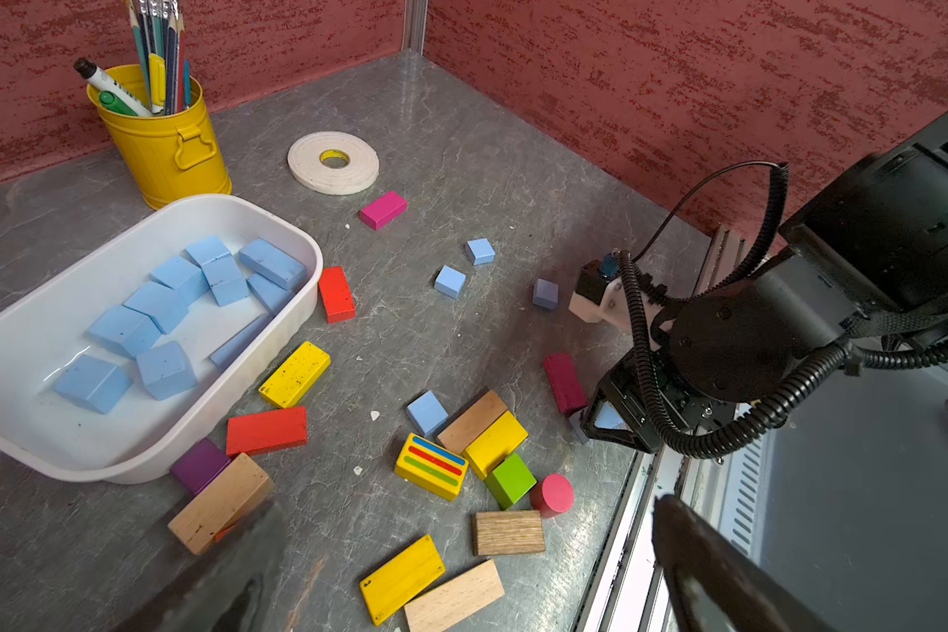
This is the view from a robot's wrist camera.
Prompt: Turn the photo upside down with a half-turn. Is the blue cube at (94,382) then to the left or right of the red block at (275,430)?
Response: Right.

Prompt: To crop the blue cube at (94,382) out of this picture while leaving the red block at (275,430) in, which edge, left or right, should the crop come from?
Response: Left.

